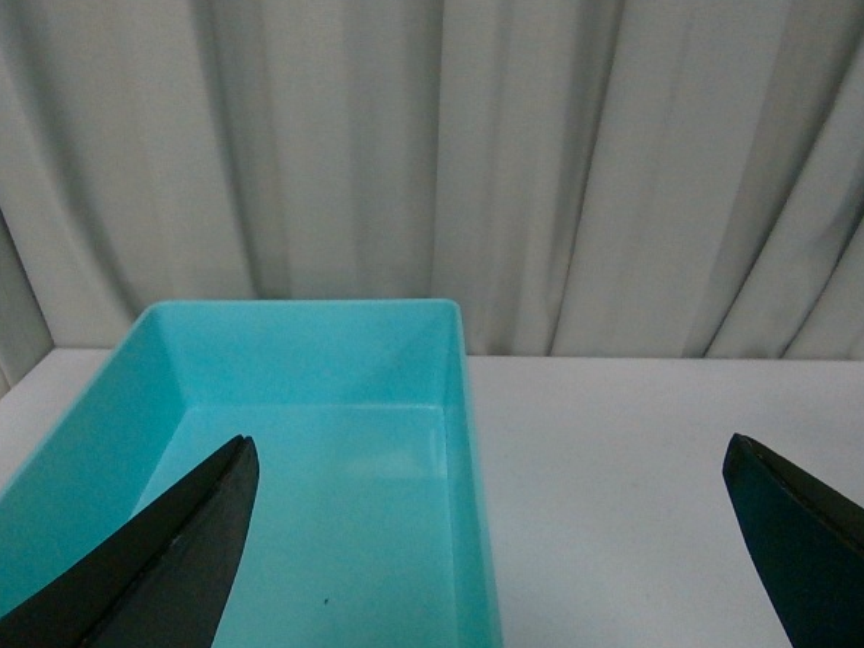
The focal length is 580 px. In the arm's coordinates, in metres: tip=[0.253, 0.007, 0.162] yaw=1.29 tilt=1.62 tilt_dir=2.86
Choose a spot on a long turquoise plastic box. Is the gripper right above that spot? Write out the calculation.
Long turquoise plastic box: pixel (366, 561)
Spot straight below the gripper: below the picture
Error right in the picture ≈ -0.042 m
Error up in the picture ≈ 0.175 m
Picture right, in the arm's axes = (cos(yaw), sin(yaw)) = (cos(1.29), sin(1.29)) = (0.277, 0.961)
Picture up, in the arm's axes = (-sin(yaw), cos(yaw)) = (-0.961, 0.277)
Move = error right * picture right + error up * picture up = -0.042 * (0.277, 0.961) + 0.175 * (-0.961, 0.277) = (-0.180, 0.008) m
Goal = tip + move = (0.253, 0.007) + (-0.180, 0.008) = (0.073, 0.015) m
Distance to move = sqrt((-0.180)^2 + 0.008^2) = 0.180 m
Lined up (within 0.02 m)? 0.180 >= 0.02, so no
